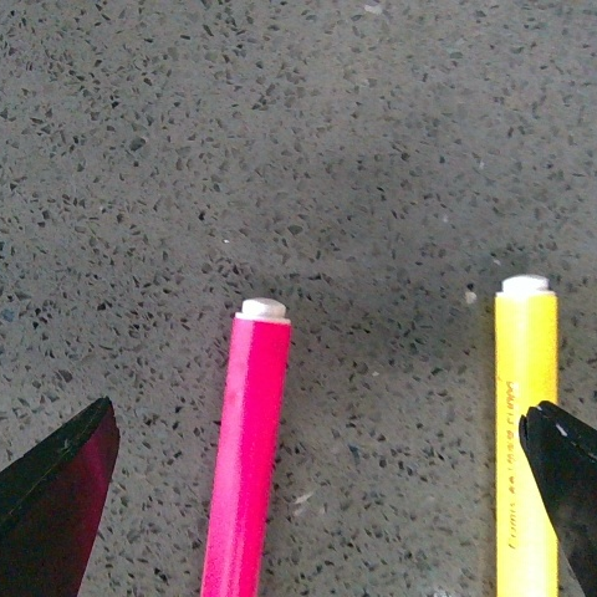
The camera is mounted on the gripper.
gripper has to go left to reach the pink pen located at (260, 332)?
yep

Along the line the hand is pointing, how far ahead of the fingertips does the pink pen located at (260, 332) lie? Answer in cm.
3.2

